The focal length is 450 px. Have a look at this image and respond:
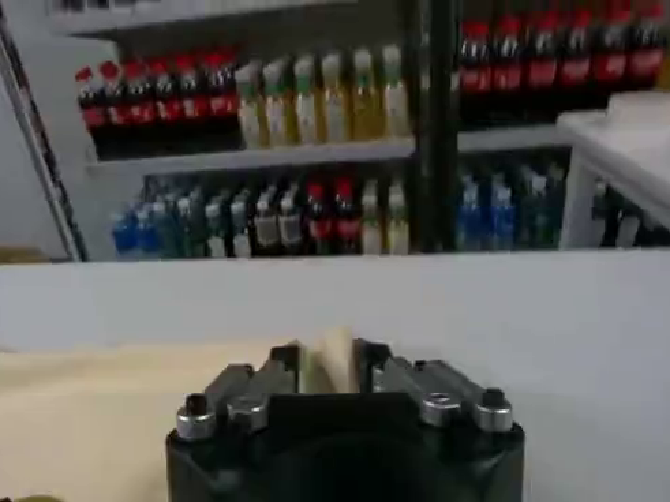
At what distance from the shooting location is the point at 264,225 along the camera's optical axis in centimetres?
121.2

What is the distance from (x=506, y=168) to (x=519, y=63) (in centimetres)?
30.2

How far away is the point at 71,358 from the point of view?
10.44 inches

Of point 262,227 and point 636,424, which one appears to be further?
point 262,227

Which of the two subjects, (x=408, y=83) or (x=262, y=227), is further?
(x=262, y=227)

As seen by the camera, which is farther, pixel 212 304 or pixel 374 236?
pixel 374 236

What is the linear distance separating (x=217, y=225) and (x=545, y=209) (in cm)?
84.8

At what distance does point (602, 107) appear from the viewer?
3.460 ft

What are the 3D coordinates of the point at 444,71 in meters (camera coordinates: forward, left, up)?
(0.941, -0.223, 0.367)

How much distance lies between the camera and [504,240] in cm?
115.7

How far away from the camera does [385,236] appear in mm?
1222

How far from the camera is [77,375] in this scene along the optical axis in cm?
26.1

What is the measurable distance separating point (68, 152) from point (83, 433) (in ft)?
6.385

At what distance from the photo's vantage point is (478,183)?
1.241 m

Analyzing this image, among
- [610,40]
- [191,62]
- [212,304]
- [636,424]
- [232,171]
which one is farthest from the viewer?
[232,171]

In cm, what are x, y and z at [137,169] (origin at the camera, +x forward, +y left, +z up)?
(117.9, 52.5, 21.4)

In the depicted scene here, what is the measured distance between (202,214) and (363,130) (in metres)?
0.501

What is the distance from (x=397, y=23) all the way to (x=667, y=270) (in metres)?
1.155

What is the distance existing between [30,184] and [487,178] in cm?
188.5

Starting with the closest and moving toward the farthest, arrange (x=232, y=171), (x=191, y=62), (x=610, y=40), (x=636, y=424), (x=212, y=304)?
1. (x=636, y=424)
2. (x=212, y=304)
3. (x=610, y=40)
4. (x=191, y=62)
5. (x=232, y=171)

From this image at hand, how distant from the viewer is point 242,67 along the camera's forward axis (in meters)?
1.117

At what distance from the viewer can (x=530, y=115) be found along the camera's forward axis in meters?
1.072

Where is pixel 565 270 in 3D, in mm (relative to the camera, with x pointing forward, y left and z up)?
(362, -182, -16)
